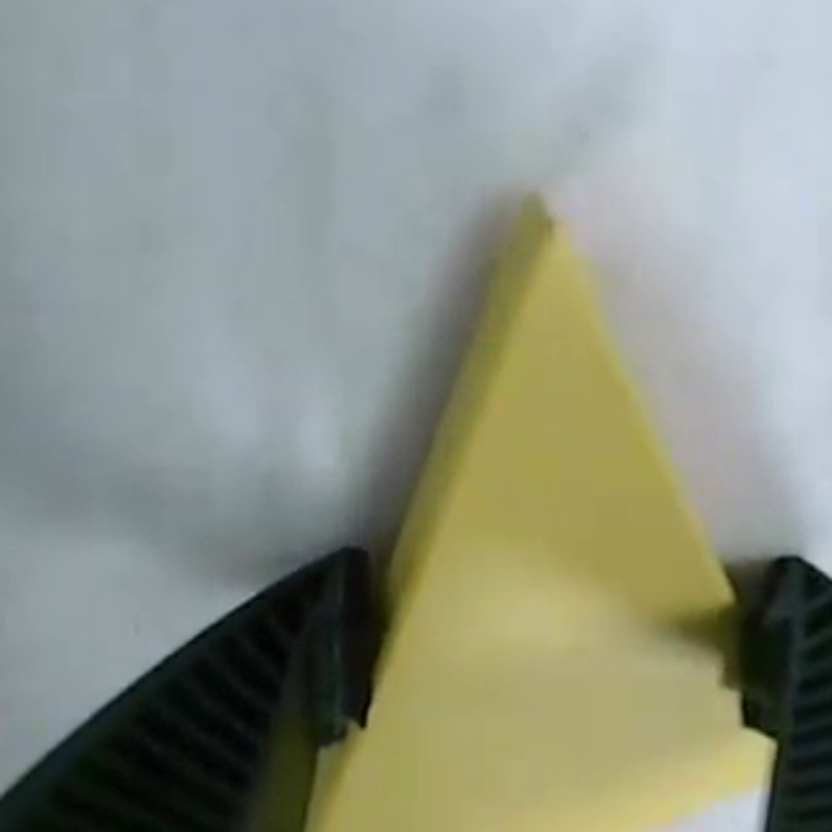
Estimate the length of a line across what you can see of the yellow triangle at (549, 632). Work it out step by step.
Real size ≈ 3.5 cm
Edges: (389, 581), (731, 691)
Apparent size = √((731 - 389)² + (691 - 581)²) = 359 px
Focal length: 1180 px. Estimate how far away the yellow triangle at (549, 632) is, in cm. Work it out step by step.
Distance from the camera = focal length × real size / apparent size = 1180 × 3.5 / 359 = 11.5 cm
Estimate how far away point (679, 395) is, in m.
0.101
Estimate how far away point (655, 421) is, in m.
0.103
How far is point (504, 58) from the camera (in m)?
0.086
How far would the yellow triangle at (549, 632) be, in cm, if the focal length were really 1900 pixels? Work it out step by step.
Distance from the camera = focal length × real size / apparent size = 1900 × 3.5 / 359 = 18.5 cm
